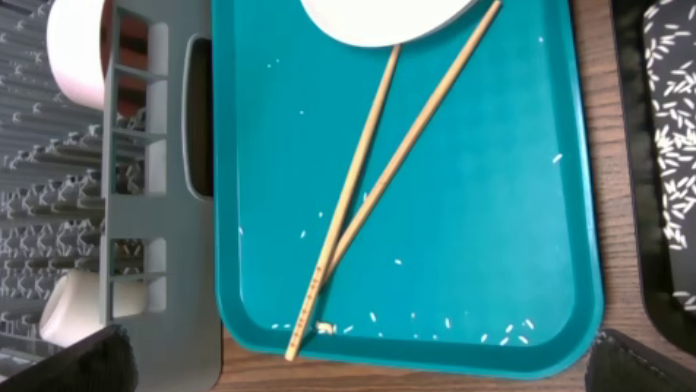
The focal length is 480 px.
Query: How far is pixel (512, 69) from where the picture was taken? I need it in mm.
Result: 282 millimetres
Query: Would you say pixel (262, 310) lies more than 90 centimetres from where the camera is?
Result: No
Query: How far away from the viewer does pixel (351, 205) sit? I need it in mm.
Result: 348 millimetres
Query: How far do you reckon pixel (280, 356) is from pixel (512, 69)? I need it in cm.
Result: 27.7 centimetres
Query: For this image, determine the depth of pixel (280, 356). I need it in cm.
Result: 38.7 centimetres
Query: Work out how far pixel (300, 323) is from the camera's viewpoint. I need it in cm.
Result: 35.3 centimetres
